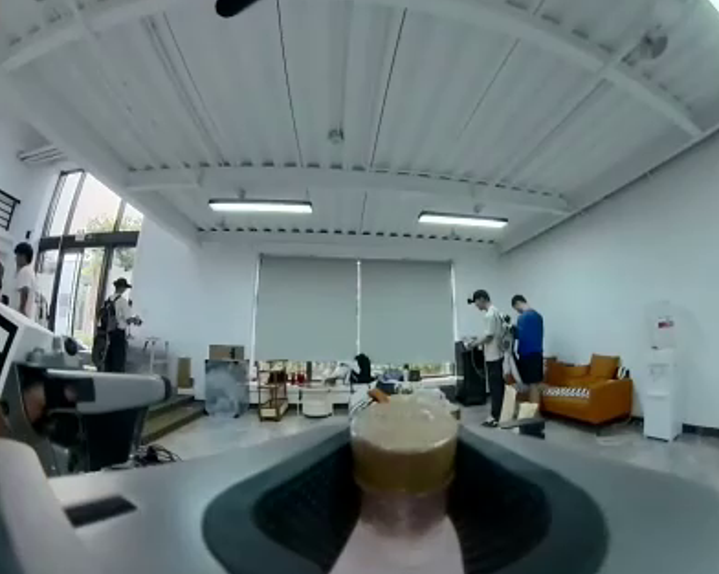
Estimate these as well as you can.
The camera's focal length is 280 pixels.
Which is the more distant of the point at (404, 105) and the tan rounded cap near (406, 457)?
The point at (404, 105).
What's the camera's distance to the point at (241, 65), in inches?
59in.
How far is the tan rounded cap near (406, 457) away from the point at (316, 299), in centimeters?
458cm.
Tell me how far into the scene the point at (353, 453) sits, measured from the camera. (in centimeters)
9cm.
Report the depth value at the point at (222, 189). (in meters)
3.12m.
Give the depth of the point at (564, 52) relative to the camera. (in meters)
0.99m.
